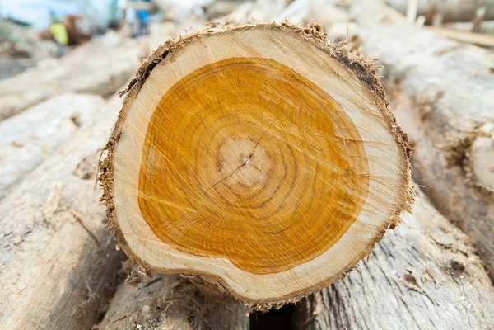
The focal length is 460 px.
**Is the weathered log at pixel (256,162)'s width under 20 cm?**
No

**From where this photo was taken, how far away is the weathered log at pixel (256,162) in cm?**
Approx. 42.2 cm

